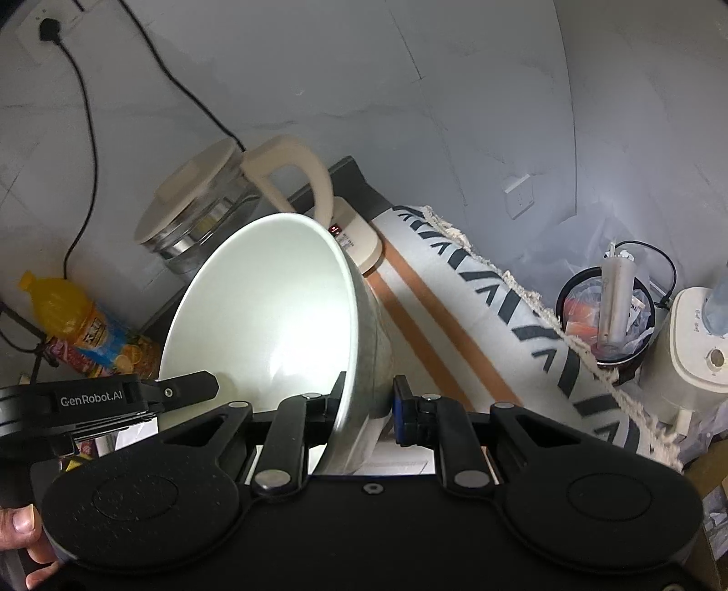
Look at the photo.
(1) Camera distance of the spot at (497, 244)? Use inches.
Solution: 30.8 in, roughly.
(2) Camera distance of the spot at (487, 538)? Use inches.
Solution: 1.6 in, roughly.
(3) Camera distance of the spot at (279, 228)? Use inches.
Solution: 6.1 in, roughly.
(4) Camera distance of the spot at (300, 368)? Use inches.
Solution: 7.2 in, roughly.
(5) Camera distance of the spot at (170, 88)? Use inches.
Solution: 12.0 in, roughly.
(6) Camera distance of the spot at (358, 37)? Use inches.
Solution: 14.5 in, roughly.
